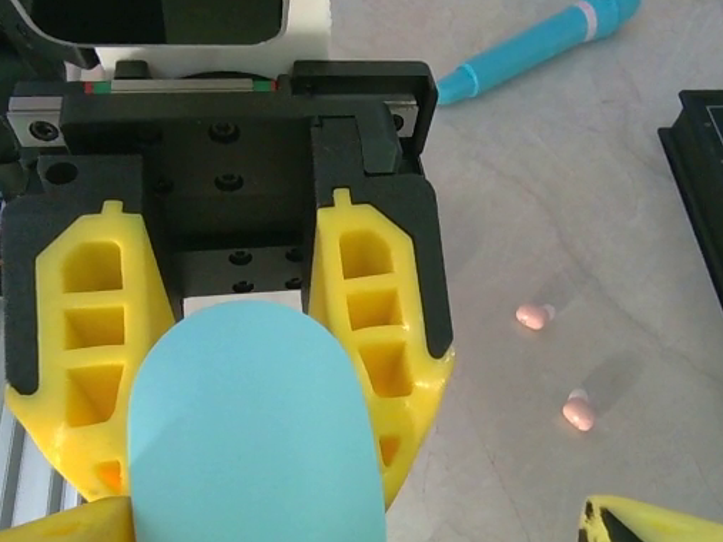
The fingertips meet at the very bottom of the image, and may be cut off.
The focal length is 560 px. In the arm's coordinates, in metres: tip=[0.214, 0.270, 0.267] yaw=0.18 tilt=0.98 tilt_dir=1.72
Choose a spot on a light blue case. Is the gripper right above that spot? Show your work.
Light blue case: pixel (255, 515)
Where the gripper would land: (364, 528)
Gap right in the image ≈ -0.017 m
Gap up in the image ≈ 0.000 m
Image right, in the arm's axes = (cos(yaw), sin(yaw)) = (cos(0.18), sin(0.18)) = (0.984, 0.179)
Image up, in the arm's axes = (-sin(yaw), cos(yaw)) = (-0.179, 0.984)
Move = gap right × image right + gap up × image up = -0.017 × (0.984, 0.179) + 0.000 × (-0.179, 0.984) = (-0.017, -0.003) m
New position = tip + move = (0.214, 0.270) + (-0.017, -0.003) = (0.197, 0.267) m
Distance to move = √((-0.017)² + (-0.003)²) = 0.017 m
Lined up (within 0.02 m)? 0.017 < 0.02, so yes
